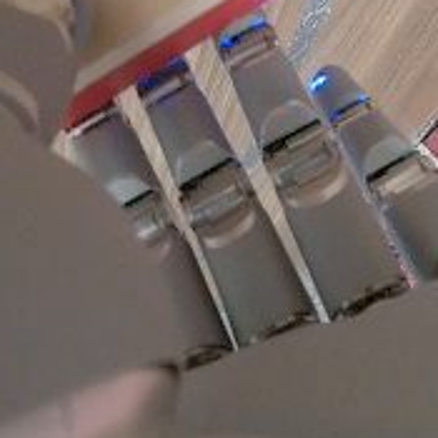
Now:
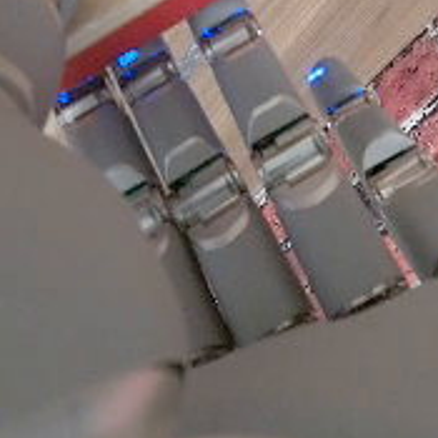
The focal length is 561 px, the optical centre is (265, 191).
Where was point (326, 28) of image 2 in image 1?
out of view
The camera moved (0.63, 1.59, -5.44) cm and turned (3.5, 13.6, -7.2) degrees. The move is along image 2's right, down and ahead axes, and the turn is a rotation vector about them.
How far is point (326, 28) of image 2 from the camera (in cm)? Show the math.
Same point in image 1: out of view, so can't triangulate
Depth by eye ≈ 45.1 cm
